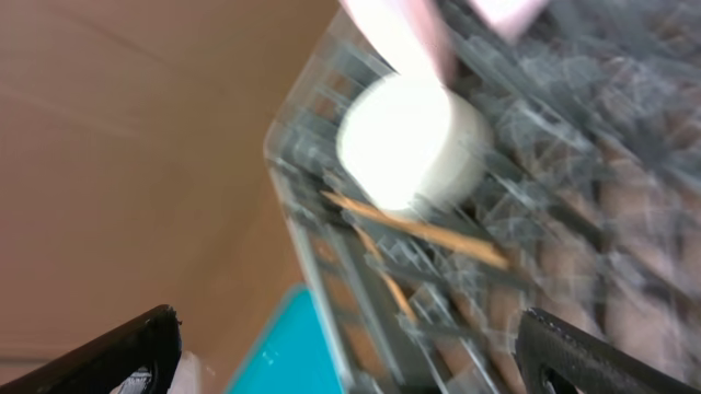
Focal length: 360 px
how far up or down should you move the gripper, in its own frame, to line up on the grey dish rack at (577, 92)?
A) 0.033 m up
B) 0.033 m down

A

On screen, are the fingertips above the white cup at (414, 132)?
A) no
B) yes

A

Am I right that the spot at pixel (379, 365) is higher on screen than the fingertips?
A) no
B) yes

A

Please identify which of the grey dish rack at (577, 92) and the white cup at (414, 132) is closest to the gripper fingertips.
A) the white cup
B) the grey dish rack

A

